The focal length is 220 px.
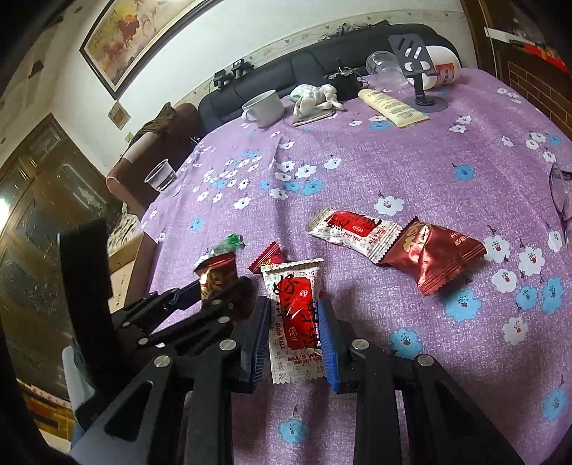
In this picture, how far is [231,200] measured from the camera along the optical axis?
11.73 inches

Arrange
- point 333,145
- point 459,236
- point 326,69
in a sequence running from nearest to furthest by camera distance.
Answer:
point 459,236 < point 333,145 < point 326,69

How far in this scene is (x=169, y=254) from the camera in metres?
0.290

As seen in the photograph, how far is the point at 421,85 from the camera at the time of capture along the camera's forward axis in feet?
0.786

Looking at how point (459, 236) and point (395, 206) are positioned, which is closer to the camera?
point (459, 236)

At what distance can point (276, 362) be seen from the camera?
10.8cm

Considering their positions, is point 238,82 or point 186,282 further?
point 238,82

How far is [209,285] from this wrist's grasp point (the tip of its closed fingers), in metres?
0.083

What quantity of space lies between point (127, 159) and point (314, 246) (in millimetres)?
1466

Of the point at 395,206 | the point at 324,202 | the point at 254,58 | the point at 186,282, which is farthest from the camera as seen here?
the point at 254,58

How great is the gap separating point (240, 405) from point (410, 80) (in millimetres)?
524

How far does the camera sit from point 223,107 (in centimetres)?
129.2

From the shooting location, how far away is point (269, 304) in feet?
0.374

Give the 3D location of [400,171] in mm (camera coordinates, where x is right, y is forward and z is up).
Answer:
(110, 195, 76)

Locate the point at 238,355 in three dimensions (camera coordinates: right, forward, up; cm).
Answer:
(-2.0, 7.4, -4.1)

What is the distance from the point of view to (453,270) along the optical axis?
0.102m

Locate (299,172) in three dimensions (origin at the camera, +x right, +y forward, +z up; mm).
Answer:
(9, 265, 92)

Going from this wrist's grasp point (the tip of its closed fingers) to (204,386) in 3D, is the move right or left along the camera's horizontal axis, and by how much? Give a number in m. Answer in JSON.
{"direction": "left", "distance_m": 0.028}

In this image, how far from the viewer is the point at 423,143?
0.661ft

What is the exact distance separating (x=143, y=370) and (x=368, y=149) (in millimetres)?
280

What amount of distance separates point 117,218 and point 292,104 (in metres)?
3.266

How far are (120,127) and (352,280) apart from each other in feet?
9.567

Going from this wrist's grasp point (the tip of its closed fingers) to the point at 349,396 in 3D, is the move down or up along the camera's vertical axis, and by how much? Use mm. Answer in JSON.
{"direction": "down", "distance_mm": 57}

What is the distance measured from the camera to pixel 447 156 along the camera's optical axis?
0.575 feet

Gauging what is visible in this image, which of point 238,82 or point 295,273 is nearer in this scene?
point 295,273

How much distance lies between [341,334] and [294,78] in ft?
4.791

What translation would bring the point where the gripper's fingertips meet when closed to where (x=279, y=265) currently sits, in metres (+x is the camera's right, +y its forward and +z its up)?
(-0.008, 0.001, 0.025)
